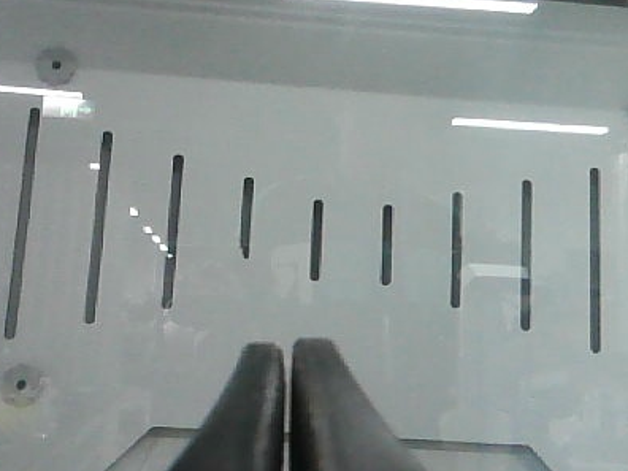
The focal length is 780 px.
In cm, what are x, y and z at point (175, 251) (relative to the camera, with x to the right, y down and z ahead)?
(-19.2, 2.2, 107.1)

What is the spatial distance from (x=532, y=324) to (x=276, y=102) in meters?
0.479

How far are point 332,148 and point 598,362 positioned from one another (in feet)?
1.578

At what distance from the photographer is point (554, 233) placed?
1.137 metres

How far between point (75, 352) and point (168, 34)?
46.0 centimetres

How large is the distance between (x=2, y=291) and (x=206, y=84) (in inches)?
15.61

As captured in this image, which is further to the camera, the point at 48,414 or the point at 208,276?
the point at 208,276

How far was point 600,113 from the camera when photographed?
1.160 meters

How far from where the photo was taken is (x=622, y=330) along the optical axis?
113.5cm

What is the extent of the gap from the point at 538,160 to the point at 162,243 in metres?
0.550

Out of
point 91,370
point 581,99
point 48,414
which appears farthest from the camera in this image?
point 581,99

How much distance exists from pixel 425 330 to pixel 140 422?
403 mm

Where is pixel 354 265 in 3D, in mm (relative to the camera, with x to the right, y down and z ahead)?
(56, 42, 1096)

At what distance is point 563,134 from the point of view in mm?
1145

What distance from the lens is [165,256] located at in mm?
1069

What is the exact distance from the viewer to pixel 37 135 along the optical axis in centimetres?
104.3

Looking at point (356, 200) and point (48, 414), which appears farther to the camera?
point (356, 200)

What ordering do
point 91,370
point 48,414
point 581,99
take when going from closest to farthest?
point 48,414 → point 91,370 → point 581,99

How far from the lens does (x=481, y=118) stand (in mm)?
1136

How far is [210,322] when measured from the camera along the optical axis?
1067 millimetres

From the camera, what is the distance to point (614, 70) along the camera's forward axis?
1.170m

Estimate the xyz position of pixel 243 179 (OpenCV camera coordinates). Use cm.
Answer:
(-10.0, -7.8, 108.9)
